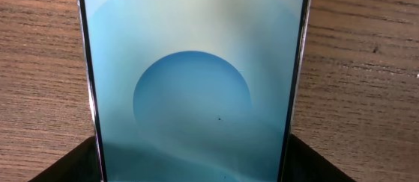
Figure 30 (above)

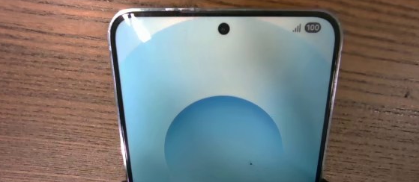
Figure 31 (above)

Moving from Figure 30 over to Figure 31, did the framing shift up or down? up
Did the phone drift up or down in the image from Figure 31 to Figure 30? up
